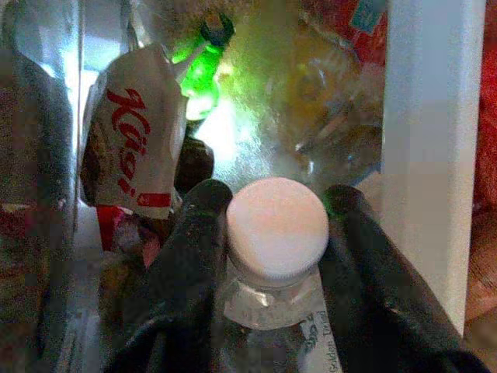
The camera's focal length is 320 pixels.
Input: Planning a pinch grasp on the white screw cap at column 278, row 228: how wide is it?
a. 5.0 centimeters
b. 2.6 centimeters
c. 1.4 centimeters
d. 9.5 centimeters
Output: b
